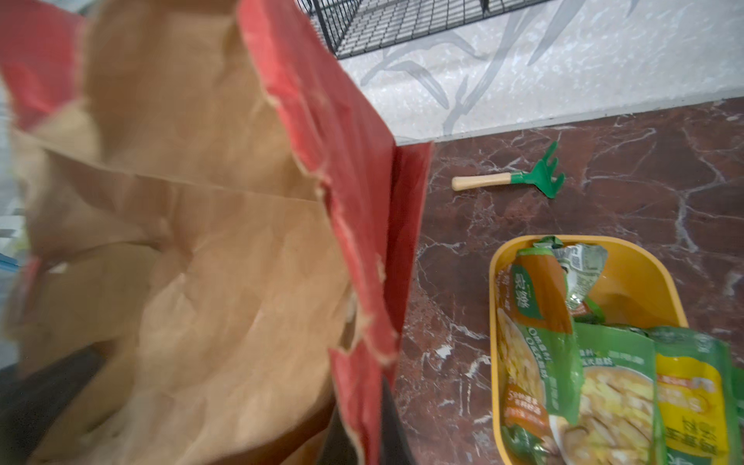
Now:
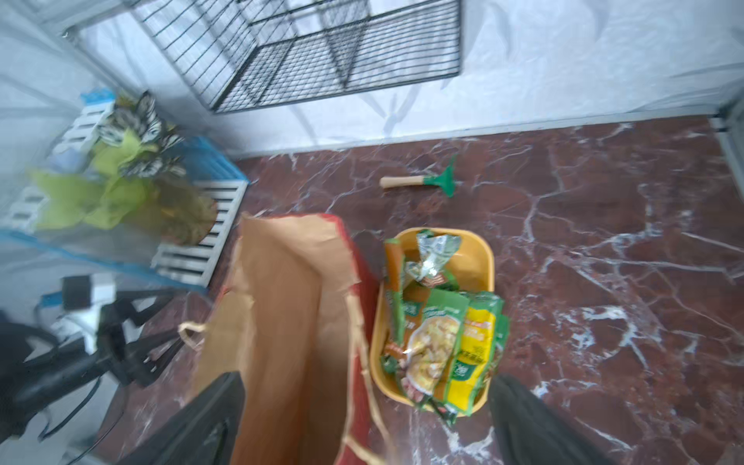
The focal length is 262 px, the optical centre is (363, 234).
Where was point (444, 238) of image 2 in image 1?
[579, 249]
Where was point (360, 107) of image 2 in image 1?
[418, 97]
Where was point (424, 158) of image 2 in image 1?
[504, 153]
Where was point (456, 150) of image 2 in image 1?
[547, 141]
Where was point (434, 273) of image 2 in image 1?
[577, 299]
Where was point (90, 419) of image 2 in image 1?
out of view
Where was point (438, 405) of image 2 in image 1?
out of view
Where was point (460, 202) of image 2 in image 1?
[568, 204]
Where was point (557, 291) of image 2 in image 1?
out of view
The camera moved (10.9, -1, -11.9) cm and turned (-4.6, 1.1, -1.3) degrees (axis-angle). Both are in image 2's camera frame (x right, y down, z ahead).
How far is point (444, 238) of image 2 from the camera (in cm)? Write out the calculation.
Same point in image 1: (579, 249)
Lens distortion: small
Without the rotation = (579, 249) rotated by (4.6, -1.1, 1.3) degrees = (570, 233)
Disparity in x = 570 - 444 = 126 px
Pixels from centre = 570 - 363 = 207 px
Depth = (focal length · move right - pixels from centre · move ahead) / disparity = (262 · 10.9 - 207 · (-11.9)) / 126 = (2855.8 - (-2463.3)) / 126 = 5319.1 / 126 = 42.2 cm
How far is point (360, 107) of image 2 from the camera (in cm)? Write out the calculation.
Same point in image 1: (418, 97)
Lens distortion: small, but non-square pixels can throw off triangulation
Depth ≈ 59.6 cm
